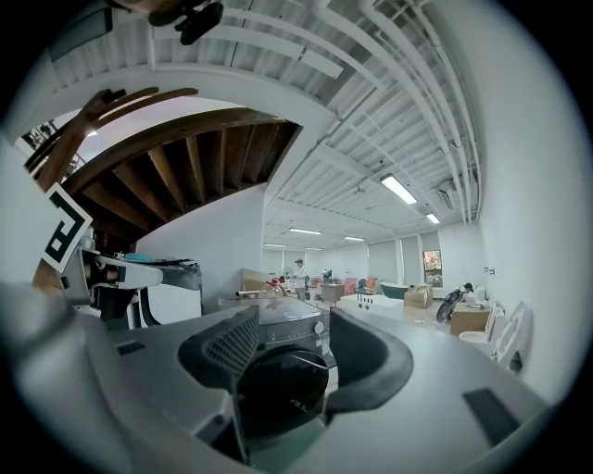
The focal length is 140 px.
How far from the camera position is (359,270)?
545.6 cm

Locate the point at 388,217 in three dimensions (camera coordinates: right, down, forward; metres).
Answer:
(2.793, -0.691, 3.669)

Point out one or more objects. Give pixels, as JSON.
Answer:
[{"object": "door", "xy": [283, 390]}]

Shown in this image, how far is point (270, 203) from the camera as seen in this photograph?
2.626 meters

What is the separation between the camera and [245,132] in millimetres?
990

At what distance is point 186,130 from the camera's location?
0.605m

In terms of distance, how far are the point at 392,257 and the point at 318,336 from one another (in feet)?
18.217

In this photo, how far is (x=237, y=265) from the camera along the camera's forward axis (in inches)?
73.16

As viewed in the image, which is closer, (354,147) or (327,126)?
(327,126)

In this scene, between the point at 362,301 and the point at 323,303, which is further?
the point at 323,303

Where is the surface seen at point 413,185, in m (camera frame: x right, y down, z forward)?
(2.266, -1.044, 2.085)

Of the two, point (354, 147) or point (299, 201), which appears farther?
point (299, 201)

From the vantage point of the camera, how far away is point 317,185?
242.1 cm

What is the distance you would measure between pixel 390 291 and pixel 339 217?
3.585m

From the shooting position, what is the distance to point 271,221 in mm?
4325

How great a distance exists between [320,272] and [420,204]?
4.617 meters

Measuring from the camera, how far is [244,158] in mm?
1304

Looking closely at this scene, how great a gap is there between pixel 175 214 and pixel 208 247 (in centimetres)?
62.3
